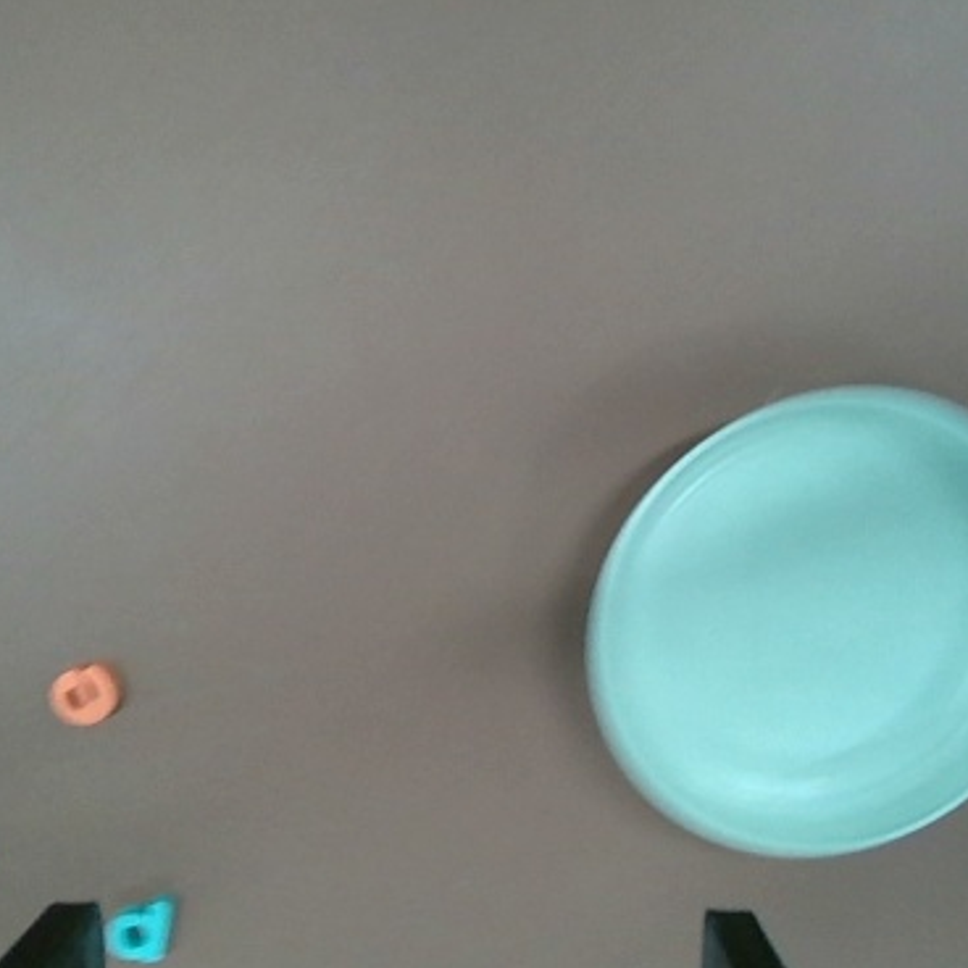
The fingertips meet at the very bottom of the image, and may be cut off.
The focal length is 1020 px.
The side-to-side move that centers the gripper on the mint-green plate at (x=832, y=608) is 164 millimeters to the right.
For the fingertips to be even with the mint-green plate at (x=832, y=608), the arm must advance 273 millimeters.
